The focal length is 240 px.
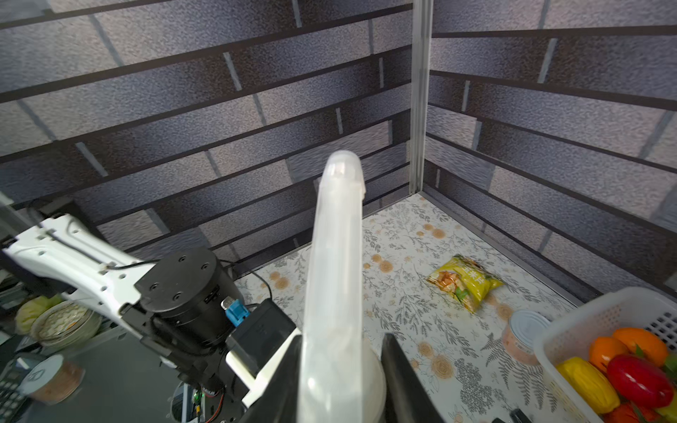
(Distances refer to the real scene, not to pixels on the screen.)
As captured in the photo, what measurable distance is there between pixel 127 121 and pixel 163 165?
0.328 feet

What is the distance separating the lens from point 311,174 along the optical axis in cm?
73.3

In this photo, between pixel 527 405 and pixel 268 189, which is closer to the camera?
pixel 527 405

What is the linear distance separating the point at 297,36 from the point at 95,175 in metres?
0.524

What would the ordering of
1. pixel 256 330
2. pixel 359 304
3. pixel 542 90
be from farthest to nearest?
pixel 542 90, pixel 256 330, pixel 359 304

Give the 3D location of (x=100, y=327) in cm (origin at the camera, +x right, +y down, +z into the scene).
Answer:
(-68.2, 29.9, 66.7)

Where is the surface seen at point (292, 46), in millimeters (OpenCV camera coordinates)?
(-113, -360, 548)

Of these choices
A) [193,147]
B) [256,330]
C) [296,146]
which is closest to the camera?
[256,330]

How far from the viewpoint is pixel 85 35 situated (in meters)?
0.407

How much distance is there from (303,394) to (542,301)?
0.683m

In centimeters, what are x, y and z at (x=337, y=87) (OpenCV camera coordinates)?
(-1.2, -31.5, 63.8)

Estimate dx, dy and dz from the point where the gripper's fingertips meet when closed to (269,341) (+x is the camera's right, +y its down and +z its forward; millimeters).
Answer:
(-40, 15, 35)

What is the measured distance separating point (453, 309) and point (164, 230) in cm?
75.1

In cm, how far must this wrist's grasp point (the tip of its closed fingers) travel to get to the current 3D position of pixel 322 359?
3.1

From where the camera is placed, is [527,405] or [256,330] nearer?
[256,330]

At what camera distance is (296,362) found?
0.258 ft

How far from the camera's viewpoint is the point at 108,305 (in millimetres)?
263

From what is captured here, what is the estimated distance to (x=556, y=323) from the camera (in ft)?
1.337

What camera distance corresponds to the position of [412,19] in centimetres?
63.8

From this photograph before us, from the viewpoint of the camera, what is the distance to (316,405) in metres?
0.063

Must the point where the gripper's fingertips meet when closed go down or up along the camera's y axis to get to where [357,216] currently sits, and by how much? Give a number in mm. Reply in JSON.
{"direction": "up", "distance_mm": 49}

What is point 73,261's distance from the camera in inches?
10.97

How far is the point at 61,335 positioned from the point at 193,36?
752 mm

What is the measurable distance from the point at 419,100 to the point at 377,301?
23.15 inches

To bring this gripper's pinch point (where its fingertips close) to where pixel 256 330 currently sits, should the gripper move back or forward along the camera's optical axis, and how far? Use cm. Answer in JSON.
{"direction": "forward", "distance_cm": 3.7}

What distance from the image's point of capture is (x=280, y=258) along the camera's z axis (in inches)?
30.14

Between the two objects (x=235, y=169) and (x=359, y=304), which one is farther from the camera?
(x=235, y=169)
